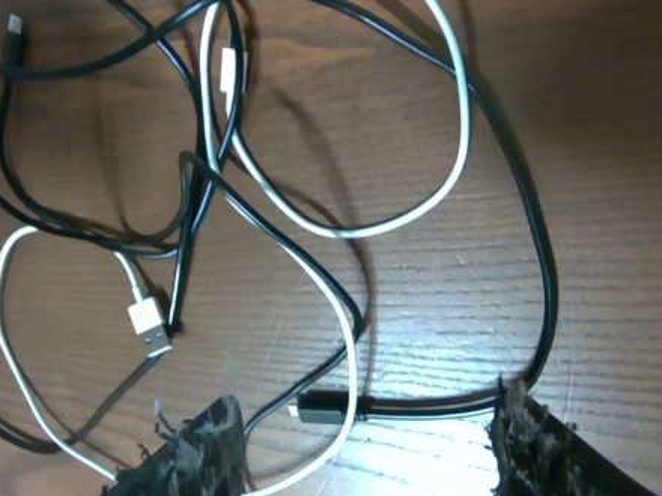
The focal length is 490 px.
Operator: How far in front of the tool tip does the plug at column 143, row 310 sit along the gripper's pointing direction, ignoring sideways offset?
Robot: 131 millimeters.
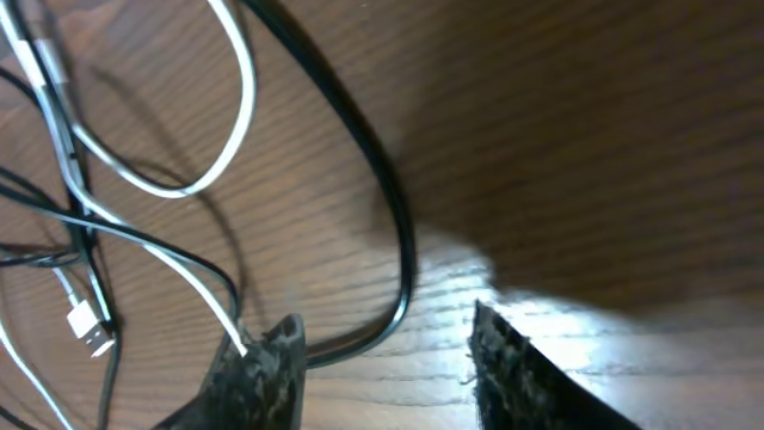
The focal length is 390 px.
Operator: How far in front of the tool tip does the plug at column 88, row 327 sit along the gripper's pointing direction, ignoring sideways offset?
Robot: 82 millimeters.
